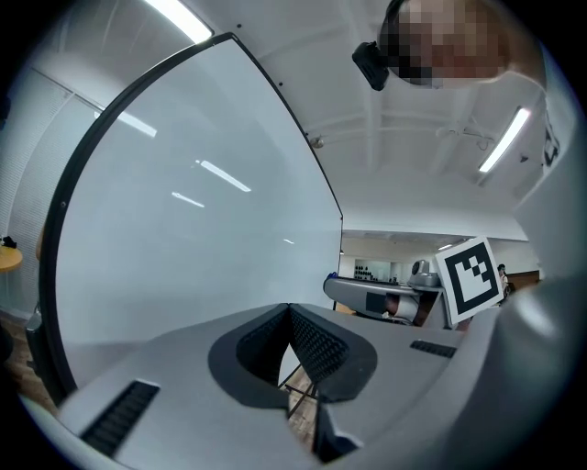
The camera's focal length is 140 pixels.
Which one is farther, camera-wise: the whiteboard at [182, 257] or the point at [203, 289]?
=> point at [203, 289]
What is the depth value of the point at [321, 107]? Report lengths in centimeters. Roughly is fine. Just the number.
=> 162
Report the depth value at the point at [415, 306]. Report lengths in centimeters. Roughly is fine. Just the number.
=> 11
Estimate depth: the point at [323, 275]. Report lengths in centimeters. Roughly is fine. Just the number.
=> 63
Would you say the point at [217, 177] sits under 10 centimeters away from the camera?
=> no
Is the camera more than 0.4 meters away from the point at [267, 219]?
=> no
